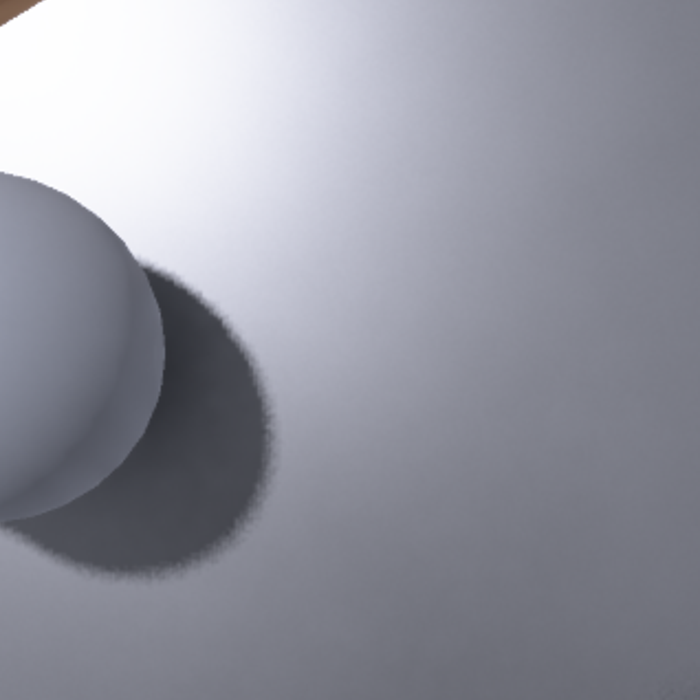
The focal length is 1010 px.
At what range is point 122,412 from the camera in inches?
5.26

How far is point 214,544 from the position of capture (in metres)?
0.166

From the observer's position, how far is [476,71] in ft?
0.543

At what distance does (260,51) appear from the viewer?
0.546 feet

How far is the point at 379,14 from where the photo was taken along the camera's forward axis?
0.166 metres

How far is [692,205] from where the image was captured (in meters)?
0.164

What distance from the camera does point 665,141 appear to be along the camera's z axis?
0.539ft
